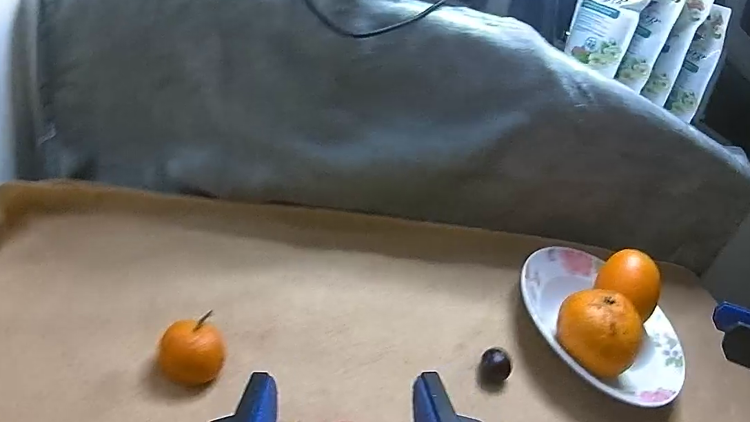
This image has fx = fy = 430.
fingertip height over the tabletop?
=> I'd estimate 9.2 cm.
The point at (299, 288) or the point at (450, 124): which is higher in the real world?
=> It's the point at (450, 124).
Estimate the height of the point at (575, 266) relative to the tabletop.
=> Its height is 2.0 cm.
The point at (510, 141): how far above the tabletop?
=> It's 10.8 cm up.
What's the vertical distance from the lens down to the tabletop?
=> It's 20.3 cm up.
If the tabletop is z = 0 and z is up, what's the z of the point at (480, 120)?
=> Its height is 11.6 cm.
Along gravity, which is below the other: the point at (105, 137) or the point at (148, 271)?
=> The point at (148, 271) is lower.
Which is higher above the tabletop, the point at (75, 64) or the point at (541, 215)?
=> It's the point at (75, 64).
